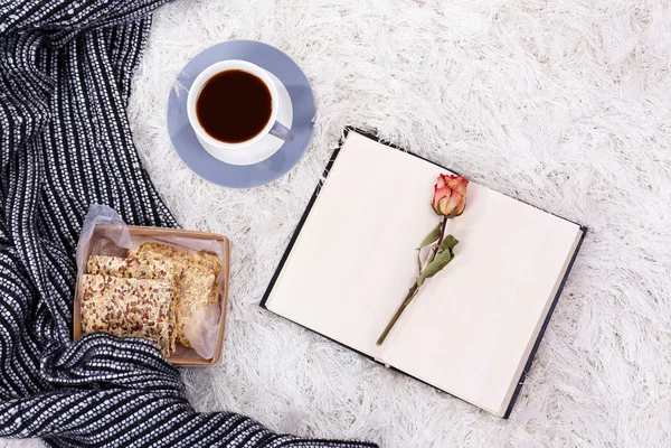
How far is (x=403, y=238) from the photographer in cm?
85

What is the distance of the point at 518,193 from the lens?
0.86 meters

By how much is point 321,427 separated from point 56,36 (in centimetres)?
68

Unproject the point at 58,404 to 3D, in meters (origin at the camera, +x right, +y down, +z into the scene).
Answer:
(-0.36, 0.23, 0.76)

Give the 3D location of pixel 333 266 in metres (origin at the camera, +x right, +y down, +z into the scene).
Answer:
(0.00, 0.06, 0.85)

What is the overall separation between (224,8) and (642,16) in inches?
24.0

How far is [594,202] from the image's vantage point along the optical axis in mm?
855

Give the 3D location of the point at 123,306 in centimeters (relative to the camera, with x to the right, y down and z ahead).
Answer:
(-28, 11, 78)

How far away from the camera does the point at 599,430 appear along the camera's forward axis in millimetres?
850

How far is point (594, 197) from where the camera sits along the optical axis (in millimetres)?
855

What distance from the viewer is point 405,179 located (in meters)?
0.85

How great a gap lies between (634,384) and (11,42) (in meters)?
1.00

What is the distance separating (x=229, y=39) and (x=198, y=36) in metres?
0.05

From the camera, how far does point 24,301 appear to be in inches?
31.3

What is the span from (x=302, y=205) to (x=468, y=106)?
0.28 meters

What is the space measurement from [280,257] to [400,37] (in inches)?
14.4

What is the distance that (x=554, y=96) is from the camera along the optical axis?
2.80 feet

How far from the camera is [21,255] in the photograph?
0.80 metres
